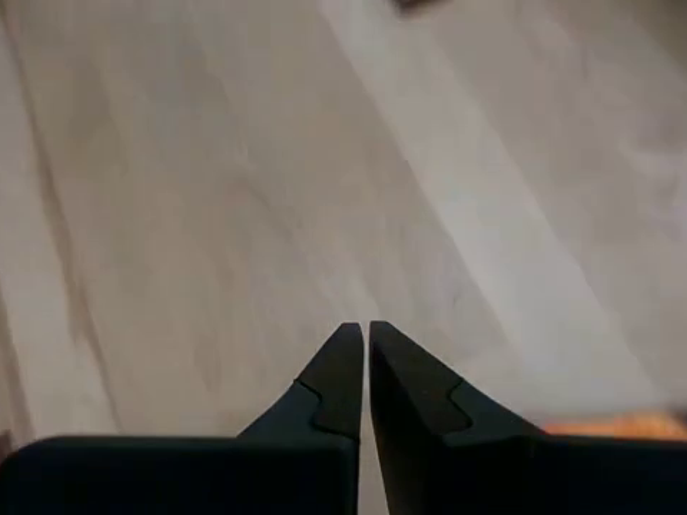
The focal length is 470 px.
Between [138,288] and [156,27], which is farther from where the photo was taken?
[156,27]

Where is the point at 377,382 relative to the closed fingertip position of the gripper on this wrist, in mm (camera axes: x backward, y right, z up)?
(18, 2, -6)

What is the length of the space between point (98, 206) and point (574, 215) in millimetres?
251

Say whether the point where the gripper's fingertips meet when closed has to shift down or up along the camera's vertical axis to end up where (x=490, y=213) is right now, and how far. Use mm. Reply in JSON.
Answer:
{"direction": "up", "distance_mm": 40}

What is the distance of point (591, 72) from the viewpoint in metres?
0.243

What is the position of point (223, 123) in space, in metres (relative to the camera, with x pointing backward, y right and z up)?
(-0.260, -0.068, 0.076)

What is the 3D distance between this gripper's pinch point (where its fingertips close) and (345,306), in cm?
11.6

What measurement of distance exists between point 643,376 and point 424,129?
6.01 inches

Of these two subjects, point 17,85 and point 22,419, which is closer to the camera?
point 22,419

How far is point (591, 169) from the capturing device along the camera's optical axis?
9.05 inches

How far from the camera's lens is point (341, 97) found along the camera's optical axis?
0.256 meters

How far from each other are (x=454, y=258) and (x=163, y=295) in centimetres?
14.9

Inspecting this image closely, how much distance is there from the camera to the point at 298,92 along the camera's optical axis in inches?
10.23

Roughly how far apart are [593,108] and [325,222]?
147mm

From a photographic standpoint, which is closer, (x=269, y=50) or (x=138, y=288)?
(x=138, y=288)

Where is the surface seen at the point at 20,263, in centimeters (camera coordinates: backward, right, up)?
(-25.1, -18.3, -0.4)

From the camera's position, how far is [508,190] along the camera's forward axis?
0.760 ft

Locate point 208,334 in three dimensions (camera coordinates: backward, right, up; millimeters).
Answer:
(-229, -68, -39)

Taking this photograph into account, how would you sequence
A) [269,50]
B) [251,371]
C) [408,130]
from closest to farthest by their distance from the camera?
[251,371] → [408,130] → [269,50]

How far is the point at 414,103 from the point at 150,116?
0.153 m

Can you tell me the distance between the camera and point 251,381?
22.1 centimetres

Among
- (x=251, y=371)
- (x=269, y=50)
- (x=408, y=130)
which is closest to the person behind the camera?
(x=251, y=371)

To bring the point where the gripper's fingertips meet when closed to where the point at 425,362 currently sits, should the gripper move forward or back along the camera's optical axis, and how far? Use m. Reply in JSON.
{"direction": "back", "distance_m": 0.027}

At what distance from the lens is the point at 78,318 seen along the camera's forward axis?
0.238 meters

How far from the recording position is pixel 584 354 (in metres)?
0.209

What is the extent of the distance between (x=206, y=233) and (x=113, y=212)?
0.192 feet

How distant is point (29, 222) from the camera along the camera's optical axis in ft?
0.843
